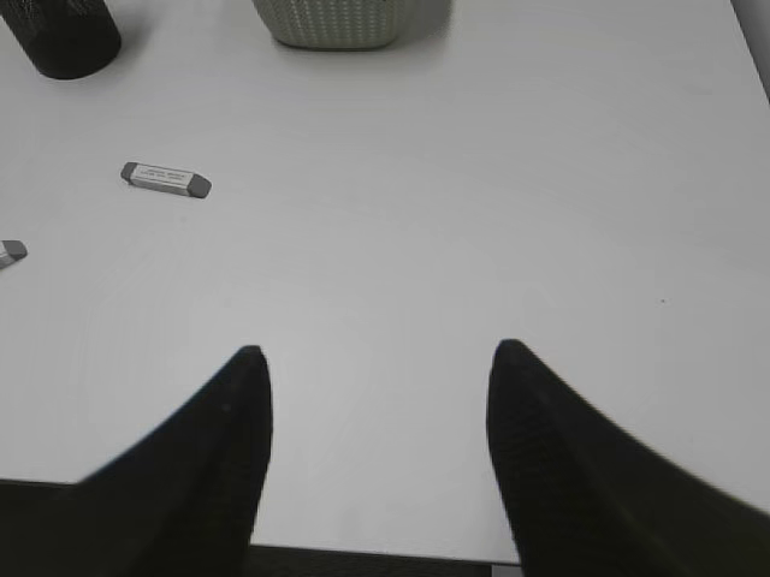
With respect to the basket at <338, 22>, the eraser is positioned to the left in the frame.
Toward the eraser, the basket at <338, 22> must move in the image in this vertical direction: down.
